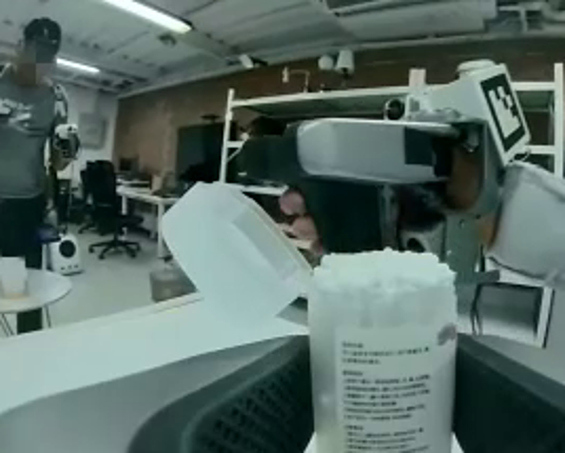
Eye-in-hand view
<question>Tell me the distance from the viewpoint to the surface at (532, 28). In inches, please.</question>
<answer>73.4 inches</answer>
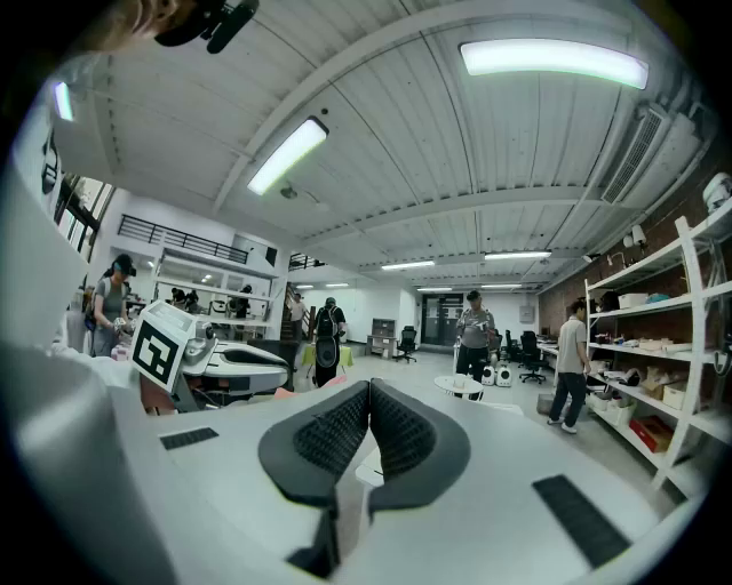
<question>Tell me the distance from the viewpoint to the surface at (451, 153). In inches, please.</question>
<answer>57.4 inches</answer>
